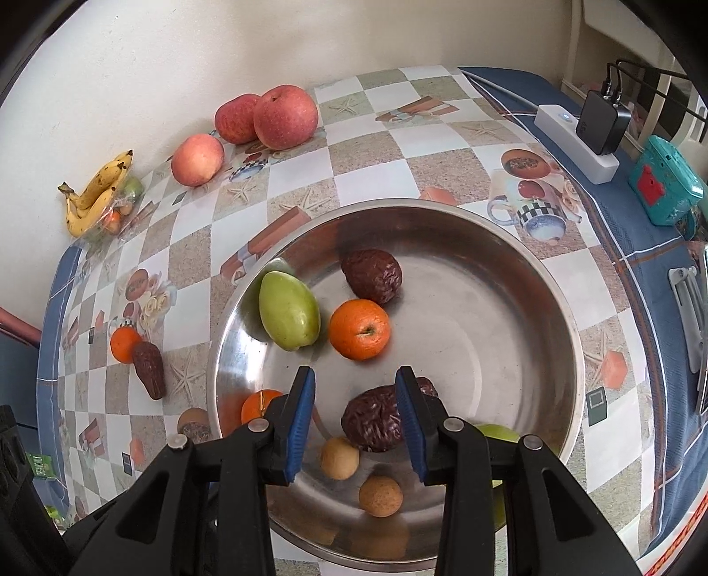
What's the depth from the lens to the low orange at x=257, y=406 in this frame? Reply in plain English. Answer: I'd estimate 0.144 meters.
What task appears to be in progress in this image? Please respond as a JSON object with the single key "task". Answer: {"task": "picking up or sorting fruit with a gripper"}
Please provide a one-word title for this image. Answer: Fruit
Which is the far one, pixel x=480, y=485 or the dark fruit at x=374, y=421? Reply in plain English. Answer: The dark fruit at x=374, y=421 is more distant.
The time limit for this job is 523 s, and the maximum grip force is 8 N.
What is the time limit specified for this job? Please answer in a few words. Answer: 523 s
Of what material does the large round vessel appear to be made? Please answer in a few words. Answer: Shiny metal, likely stainless steel
